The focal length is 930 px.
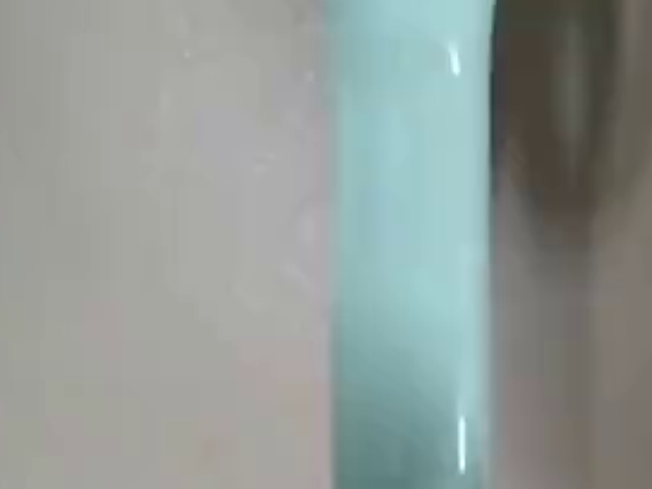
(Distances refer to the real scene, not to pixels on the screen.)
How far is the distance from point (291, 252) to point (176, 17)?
0.058m

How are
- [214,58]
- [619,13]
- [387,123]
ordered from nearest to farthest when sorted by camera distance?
1. [387,123]
2. [619,13]
3. [214,58]

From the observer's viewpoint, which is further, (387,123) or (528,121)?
(528,121)

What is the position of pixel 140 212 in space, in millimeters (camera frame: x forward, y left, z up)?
(227, 42, 7)

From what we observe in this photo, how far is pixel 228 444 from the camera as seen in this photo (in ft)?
0.831

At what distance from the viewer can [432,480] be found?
0.429 feet

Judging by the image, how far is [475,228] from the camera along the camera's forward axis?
130 millimetres

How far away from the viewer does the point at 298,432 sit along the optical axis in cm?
24.7

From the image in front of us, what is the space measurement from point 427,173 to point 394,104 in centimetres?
1.0

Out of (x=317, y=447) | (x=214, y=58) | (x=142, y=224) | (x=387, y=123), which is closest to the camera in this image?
(x=387, y=123)

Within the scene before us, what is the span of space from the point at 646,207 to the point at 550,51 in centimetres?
4.1

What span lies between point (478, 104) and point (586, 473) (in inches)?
5.52

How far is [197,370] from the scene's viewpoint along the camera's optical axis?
0.244m

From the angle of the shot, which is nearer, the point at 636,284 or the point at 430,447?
the point at 430,447

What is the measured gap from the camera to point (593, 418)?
0.744 feet

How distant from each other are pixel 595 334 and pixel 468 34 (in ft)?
0.369

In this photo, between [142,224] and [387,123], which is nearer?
[387,123]

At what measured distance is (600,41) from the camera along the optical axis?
187 mm

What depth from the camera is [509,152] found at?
202mm

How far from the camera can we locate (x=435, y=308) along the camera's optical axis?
0.425 ft

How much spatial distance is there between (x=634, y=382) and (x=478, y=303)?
0.107 meters

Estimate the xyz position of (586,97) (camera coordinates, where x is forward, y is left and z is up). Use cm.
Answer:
(19.3, -5.5, 3.1)

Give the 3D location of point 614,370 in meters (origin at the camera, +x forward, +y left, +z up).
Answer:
(0.220, -0.071, -0.031)
